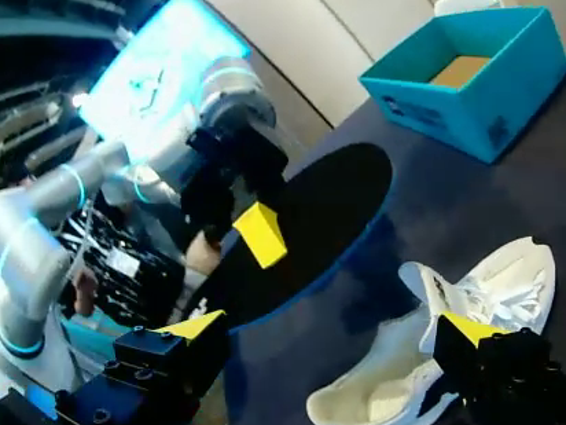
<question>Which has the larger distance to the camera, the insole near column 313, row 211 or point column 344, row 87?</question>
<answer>point column 344, row 87</answer>
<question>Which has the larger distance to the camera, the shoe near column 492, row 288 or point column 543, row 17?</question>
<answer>point column 543, row 17</answer>
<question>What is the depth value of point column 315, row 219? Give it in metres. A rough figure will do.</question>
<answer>0.18</answer>
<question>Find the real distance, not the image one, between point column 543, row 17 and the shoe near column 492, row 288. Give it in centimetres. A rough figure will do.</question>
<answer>46</answer>
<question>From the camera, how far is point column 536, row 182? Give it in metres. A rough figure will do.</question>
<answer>0.28</answer>
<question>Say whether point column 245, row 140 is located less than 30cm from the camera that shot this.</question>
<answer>Yes.</answer>
